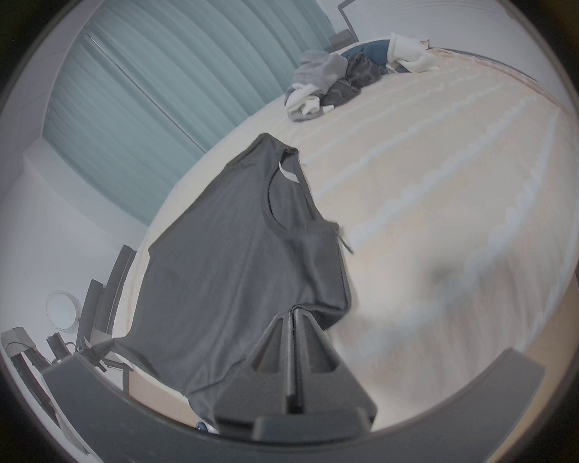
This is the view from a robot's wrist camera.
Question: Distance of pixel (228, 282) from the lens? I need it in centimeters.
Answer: 17.4 cm

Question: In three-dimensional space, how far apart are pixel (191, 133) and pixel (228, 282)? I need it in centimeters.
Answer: 176.0 cm

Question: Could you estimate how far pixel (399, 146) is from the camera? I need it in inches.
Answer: 5.7 in

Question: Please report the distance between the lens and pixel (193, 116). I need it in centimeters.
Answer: 113.8 cm

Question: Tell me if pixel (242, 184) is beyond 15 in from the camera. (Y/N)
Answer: N

